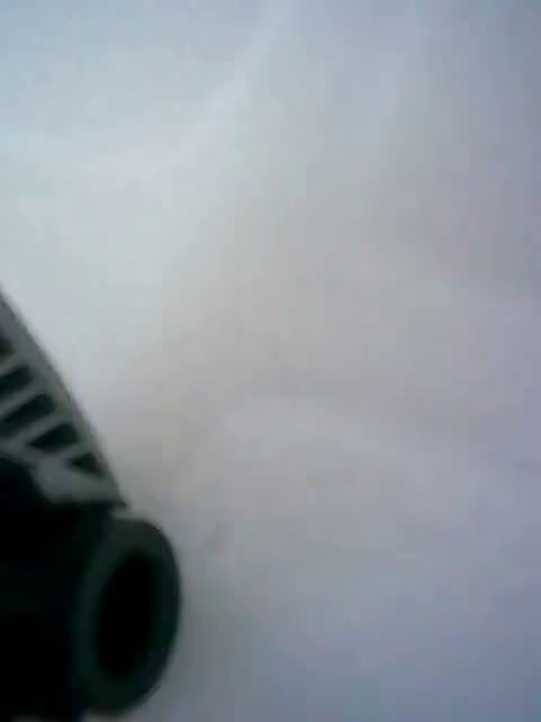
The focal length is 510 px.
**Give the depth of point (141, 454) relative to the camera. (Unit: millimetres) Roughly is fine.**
137 millimetres

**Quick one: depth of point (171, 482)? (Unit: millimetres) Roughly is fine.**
141 millimetres

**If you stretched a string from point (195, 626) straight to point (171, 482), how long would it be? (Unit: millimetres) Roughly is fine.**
44 millimetres

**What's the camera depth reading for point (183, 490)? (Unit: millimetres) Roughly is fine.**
142 millimetres

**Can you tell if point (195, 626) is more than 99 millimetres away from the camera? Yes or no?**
yes

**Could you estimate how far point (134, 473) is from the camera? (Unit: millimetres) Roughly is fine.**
136 millimetres

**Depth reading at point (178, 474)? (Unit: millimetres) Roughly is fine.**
141 millimetres

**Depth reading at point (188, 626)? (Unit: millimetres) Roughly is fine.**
147 millimetres

